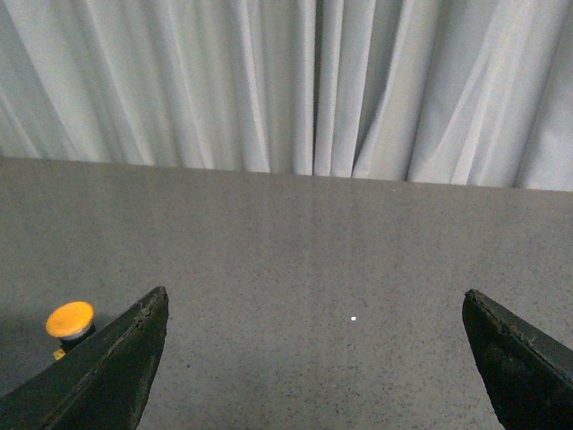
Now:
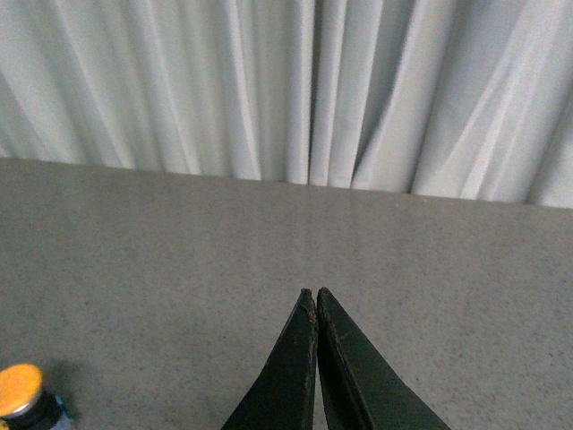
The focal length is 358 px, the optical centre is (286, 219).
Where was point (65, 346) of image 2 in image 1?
[104, 303]
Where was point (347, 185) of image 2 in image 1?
[349, 175]
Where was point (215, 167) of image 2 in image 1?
[228, 163]
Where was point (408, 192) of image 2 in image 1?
[404, 179]
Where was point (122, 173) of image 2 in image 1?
[144, 169]
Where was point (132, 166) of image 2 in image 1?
[153, 163]
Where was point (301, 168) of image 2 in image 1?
[306, 161]
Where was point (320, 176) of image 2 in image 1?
[324, 167]
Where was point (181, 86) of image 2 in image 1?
[198, 87]
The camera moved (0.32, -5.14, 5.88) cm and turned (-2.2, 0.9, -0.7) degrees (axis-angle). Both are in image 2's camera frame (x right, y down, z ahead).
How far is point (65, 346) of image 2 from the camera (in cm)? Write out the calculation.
Match in image 1: (104, 303)
Lens distortion: small
With the camera's turn undone = (104, 303) rotated by (2.2, -0.9, 0.7) degrees = (97, 287)
Shift in y = 287 − 346 = -59 px
Pixels from centre = 287 − 219 = 68 px
Depth = (focal length × move down − pixels from centre × move ahead) / shift = (358 × (-5.14) − 68 × 5.88) / (-59) = (-1840.12 − 399.84) / (-59) = -2239.96 / (-59) = 38.0 cm
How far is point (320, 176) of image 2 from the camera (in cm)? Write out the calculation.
Match in image 1: (324, 167)
Lens distortion: small
With the camera's turn undone = (324, 167) rotated by (2.2, -0.9, 0.7) degrees = (319, 153)
Shift in y = 153 − 176 = -23 px
Pixels from centre = 153 − 219 = -66 px
Depth = (focal length × move down − pixels from centre × move ahead) / shift = (358 × (-5.14) − (-66) × 5.88) / (-23) = (-1840.12 − (-388.08)) / (-23) = -1452.04 / (-23) = 63.1 cm
